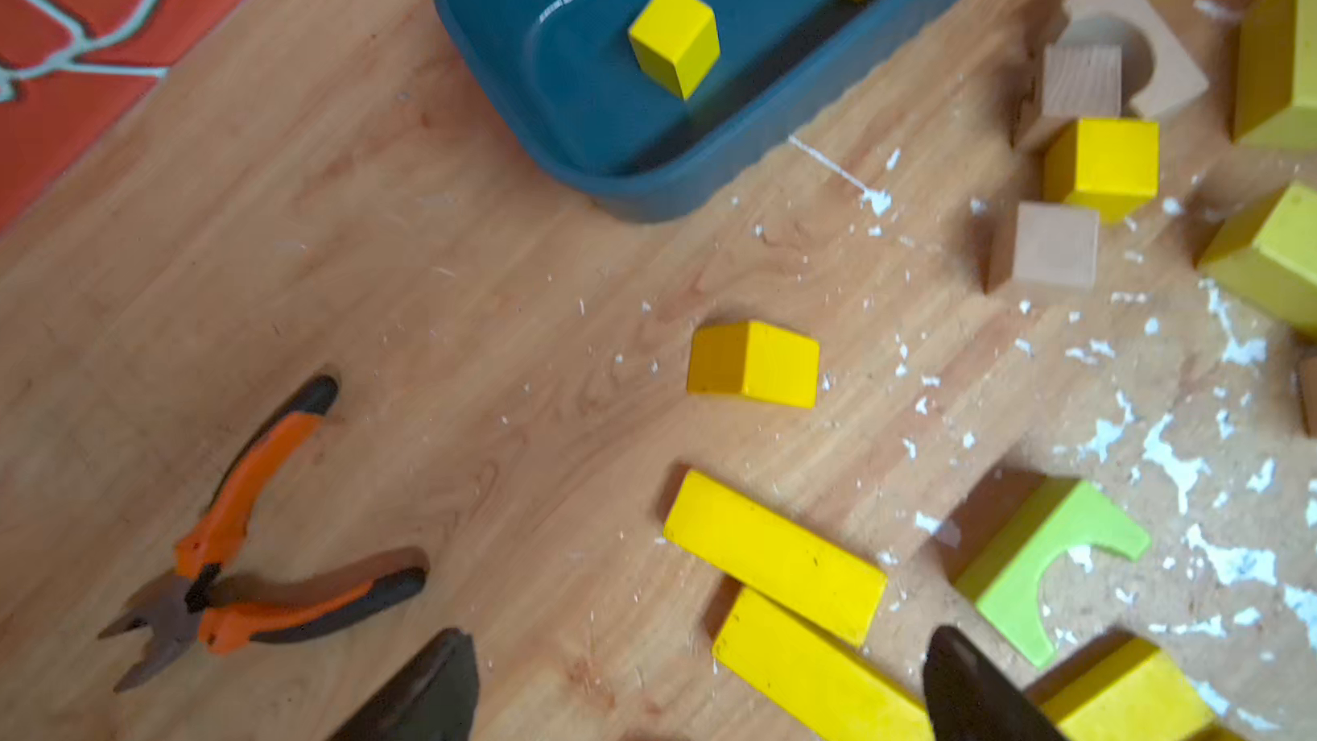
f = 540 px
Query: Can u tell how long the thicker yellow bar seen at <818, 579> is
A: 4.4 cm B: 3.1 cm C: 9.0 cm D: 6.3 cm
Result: C
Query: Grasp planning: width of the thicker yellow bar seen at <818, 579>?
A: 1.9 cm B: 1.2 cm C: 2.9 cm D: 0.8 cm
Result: C
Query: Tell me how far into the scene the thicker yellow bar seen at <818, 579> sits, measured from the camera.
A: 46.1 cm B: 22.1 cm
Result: B
